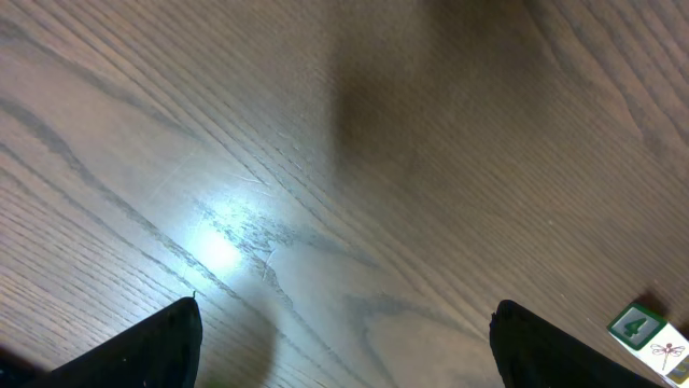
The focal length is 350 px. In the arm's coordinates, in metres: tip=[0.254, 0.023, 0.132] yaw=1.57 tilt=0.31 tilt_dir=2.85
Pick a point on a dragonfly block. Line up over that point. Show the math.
Dragonfly block: pixel (644, 333)
Spot straight below the gripper: (326, 211)
Gap right in the picture ≈ 0.222 m
Gap up in the picture ≈ -0.085 m
Picture right, in the arm's axes = (cos(yaw), sin(yaw)) = (cos(1.57), sin(1.57)) = (0.001, 1.000)
Picture up, in the arm's axes = (-sin(yaw), cos(yaw)) = (-1.000, 0.001)
Move = gap right * picture right + gap up * picture up = 0.222 * (0.001, 1.000) + (-0.085) * (-1.000, 0.001) = (0.085, 0.222) m
Goal = tip + move = (0.254, 0.023) + (0.085, 0.222) = (0.339, 0.245) m
Length of the move = sqrt(0.085^2 + 0.222^2) = 0.238 m
Already lined up (within 0.02 m)? 0.238 >= 0.02, so no
